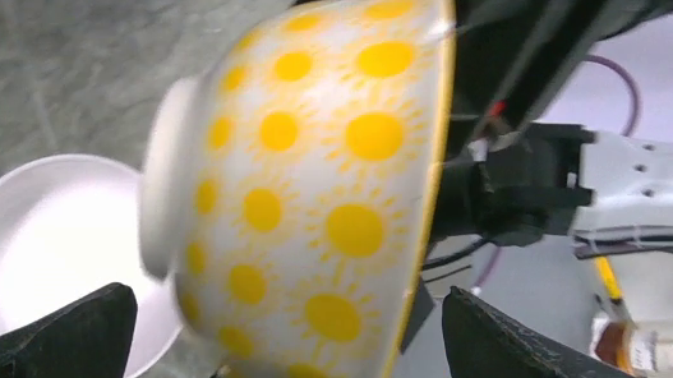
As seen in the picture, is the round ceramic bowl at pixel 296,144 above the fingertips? yes
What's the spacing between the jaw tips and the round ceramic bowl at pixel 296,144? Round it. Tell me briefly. approx 6 cm
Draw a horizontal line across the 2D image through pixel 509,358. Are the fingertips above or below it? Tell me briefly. In the 2D image, the fingertips are above pixel 509,358.
